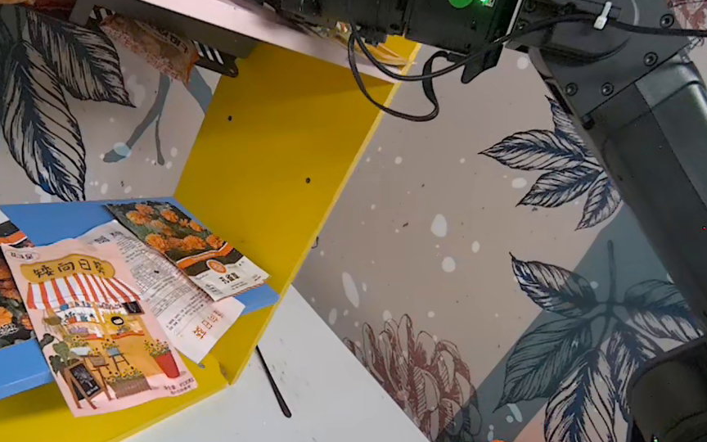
Prompt: Does the surface at (72, 316) fall at a range of less than 910 millimetres from the camera?
1) Yes
2) No
Response: 1

Prompt: If I'm looking through this camera, how far away is the surface at (285, 404)?
1) 115 millimetres
2) 389 millimetres
3) 716 millimetres
4) 212 millimetres
Response: 3

Prompt: What's the depth of the surface at (65, 206) in this frame?
1) 339 millimetres
2) 543 millimetres
Response: 2

Prompt: Looking at this photo, what's the depth of the surface at (52, 98)?
1) 300 millimetres
2) 659 millimetres
Response: 2

Prompt: From the camera's point of view, is the surface at (137, 39) more than 300 millimetres away?
1) Yes
2) No
Response: 1

